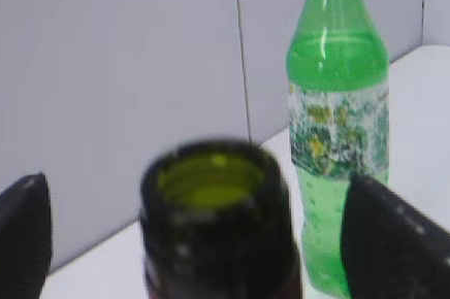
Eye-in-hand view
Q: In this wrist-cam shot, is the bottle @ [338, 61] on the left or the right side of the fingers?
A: I'd say right.
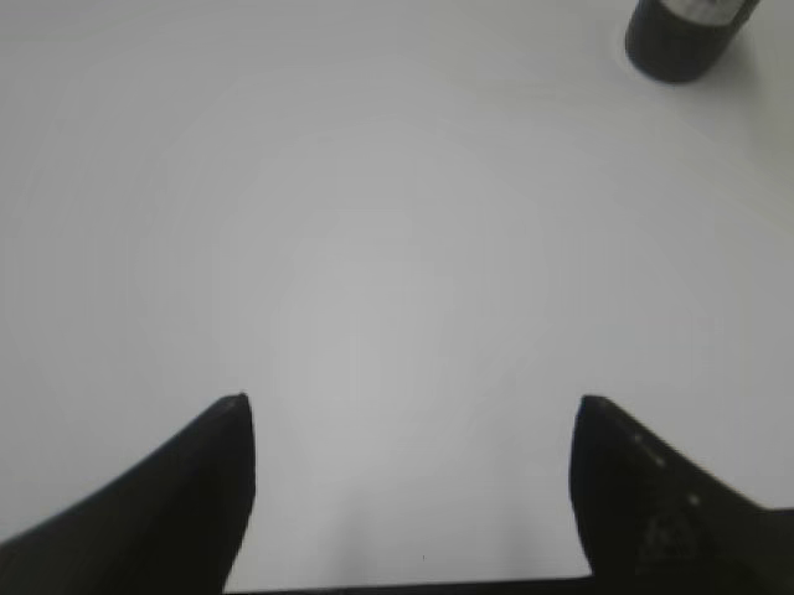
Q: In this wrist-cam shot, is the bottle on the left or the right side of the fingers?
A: I'd say right.
